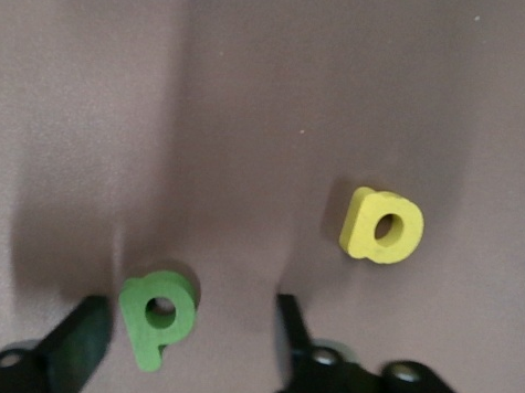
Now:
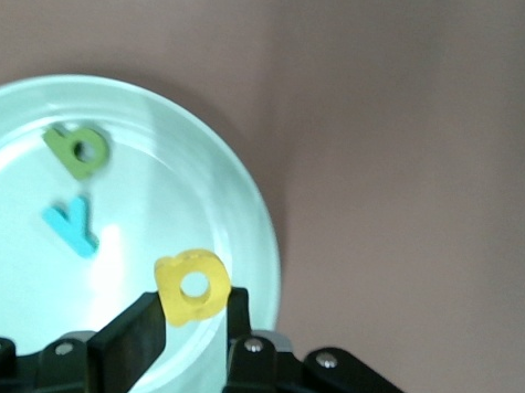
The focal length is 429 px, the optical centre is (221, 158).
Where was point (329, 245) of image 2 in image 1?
out of view
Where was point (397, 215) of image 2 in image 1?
out of view
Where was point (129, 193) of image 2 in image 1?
out of view
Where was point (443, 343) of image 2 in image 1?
out of view
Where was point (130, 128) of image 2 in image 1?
out of view
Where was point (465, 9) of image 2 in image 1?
out of view
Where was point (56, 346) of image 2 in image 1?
on the gripper
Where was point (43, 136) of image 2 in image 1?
out of view
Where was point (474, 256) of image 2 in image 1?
out of view
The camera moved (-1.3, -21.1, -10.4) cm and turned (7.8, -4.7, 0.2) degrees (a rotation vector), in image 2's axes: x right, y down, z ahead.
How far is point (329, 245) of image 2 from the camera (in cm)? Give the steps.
Match in image 1: out of view, so can't triangulate
Estimated depth ≈ 23.2 cm
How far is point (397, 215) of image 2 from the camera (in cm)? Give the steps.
Match in image 1: out of view, so can't triangulate
Estimated depth ≈ 23.1 cm
